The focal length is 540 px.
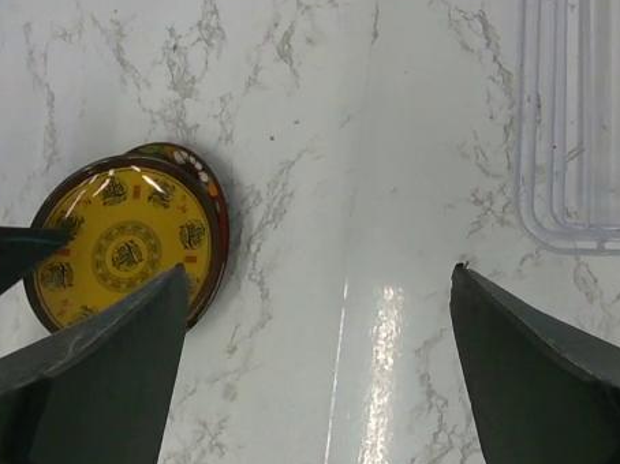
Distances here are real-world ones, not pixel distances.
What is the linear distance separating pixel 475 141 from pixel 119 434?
0.933ft

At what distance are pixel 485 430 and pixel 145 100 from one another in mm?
419

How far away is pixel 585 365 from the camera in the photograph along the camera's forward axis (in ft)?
0.265

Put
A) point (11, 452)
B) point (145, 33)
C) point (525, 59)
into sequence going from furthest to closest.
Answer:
point (145, 33) → point (525, 59) → point (11, 452)

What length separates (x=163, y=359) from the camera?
0.420ft

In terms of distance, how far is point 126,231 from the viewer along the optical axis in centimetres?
41.9

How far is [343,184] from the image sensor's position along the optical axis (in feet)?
1.212

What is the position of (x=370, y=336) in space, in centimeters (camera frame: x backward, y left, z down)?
(-35.0, -4.0, 6.8)

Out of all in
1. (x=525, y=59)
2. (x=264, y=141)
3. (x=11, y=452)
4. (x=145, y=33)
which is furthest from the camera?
(x=145, y=33)

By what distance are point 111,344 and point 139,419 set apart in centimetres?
2.4

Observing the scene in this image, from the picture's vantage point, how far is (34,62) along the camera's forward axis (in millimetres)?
538

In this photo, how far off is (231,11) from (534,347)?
16.03 inches

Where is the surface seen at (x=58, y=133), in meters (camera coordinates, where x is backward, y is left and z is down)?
(-0.510, 0.240, -0.095)

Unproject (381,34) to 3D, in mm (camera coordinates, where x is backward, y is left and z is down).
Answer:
(-368, -50, -139)

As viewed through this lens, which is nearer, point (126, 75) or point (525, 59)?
point (525, 59)

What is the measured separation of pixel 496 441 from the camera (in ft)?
0.371

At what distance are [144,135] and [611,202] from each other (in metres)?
0.359

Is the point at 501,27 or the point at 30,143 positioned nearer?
the point at 501,27

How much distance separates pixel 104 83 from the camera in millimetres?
488

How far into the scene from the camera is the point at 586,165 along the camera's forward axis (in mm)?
301

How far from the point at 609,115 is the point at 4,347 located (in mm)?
536

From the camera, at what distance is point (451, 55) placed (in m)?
0.343

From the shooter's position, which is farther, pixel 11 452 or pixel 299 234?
pixel 299 234
